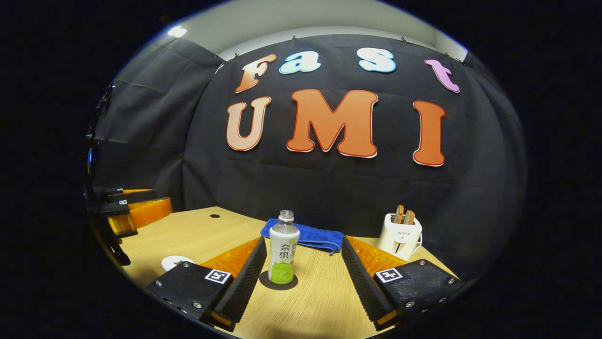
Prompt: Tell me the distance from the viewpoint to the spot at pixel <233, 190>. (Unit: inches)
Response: around 26.3in

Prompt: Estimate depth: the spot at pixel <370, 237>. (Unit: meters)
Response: around 0.486m

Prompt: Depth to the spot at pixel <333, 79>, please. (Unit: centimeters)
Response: around 48.5cm

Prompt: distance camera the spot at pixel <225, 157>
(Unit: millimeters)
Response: around 673mm

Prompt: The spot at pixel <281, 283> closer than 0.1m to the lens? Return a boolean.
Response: false

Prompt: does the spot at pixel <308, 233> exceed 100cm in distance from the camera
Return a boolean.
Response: false

